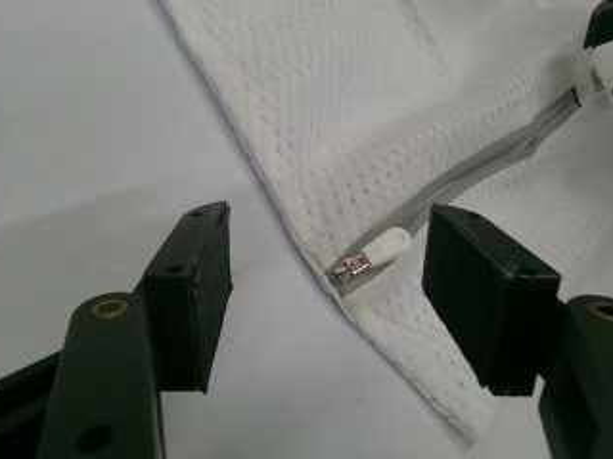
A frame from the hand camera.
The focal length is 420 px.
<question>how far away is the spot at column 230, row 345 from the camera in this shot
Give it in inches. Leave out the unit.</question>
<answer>5.2</answer>
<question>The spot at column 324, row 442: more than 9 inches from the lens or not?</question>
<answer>No</answer>
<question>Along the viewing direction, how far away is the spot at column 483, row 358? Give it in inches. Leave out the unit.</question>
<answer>3.1</answer>
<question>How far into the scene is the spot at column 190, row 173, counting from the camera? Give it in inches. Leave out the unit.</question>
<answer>5.8</answer>
